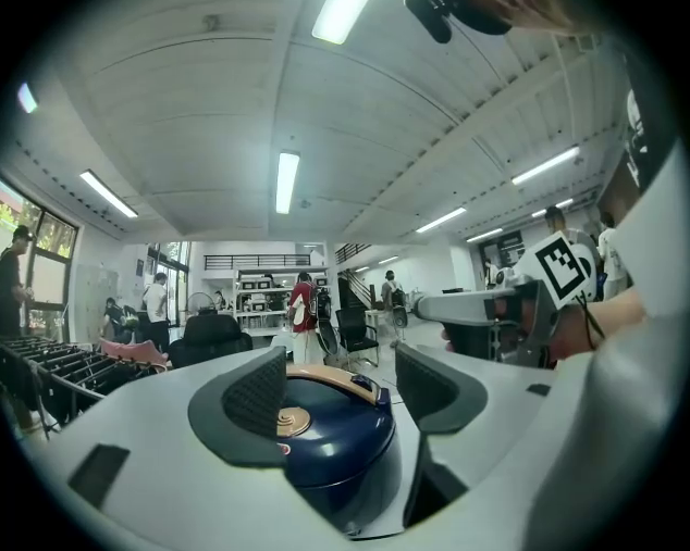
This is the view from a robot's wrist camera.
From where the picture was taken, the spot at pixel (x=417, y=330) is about 4.10 meters away.
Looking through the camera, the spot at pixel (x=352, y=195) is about 2.65 meters away.
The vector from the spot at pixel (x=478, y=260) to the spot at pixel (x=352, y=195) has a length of 4.84 meters.
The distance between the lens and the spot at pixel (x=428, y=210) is 3.32 meters.
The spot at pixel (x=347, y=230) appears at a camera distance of 4.05 meters.
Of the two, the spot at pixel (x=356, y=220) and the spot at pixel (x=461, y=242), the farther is the spot at pixel (x=461, y=242).
